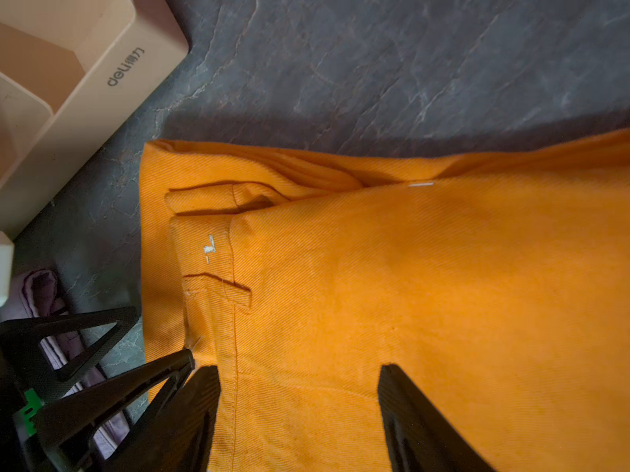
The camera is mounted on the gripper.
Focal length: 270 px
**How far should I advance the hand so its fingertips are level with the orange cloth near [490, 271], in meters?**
0.047m more.

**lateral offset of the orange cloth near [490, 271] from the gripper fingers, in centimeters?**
About 9.5cm right.

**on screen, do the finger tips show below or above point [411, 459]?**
In the image, the finger tips are above point [411, 459].

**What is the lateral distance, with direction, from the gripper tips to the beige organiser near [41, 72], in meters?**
0.163m left.

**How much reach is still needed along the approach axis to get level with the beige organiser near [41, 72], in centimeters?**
12.9cm more.

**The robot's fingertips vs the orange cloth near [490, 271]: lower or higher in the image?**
The robot's fingertips are lower in the image.

